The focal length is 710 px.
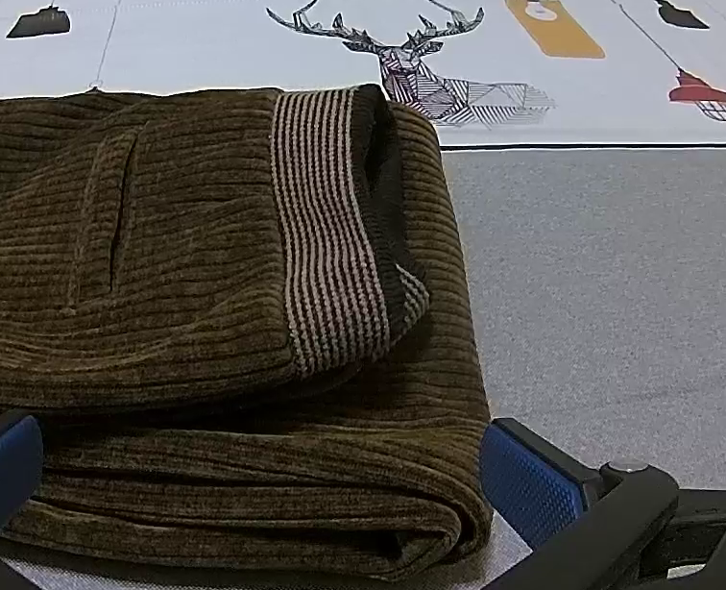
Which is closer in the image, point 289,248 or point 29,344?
point 29,344

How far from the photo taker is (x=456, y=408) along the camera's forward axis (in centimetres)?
28.2

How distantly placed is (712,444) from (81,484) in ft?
0.89

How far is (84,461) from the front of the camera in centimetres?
22.6

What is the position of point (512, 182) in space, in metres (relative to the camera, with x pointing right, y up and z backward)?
(0.091, 0.067, -0.426)

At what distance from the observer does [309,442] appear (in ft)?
0.75

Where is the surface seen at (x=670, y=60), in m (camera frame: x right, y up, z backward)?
(0.275, 0.198, -0.565)

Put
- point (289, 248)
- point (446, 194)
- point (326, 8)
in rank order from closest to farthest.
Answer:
point (289, 248) < point (446, 194) < point (326, 8)

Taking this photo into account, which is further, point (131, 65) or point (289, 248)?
point (131, 65)

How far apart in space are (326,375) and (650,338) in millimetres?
187

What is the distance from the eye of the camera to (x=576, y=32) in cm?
58.2

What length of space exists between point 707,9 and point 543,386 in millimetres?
561

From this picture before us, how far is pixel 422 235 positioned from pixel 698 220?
20.4cm

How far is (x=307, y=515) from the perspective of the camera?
0.730 ft

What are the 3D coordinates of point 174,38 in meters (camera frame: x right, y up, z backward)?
(-0.145, 0.201, -0.526)

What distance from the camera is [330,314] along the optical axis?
249mm

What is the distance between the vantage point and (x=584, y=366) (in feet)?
1.09

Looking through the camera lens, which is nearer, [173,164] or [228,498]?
[228,498]

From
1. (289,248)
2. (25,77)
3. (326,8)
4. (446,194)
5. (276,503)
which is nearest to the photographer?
(276,503)

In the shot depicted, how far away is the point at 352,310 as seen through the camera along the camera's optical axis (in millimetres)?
250

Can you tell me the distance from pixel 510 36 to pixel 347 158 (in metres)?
0.34

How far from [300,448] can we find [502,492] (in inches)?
4.54

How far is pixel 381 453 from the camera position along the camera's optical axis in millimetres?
226
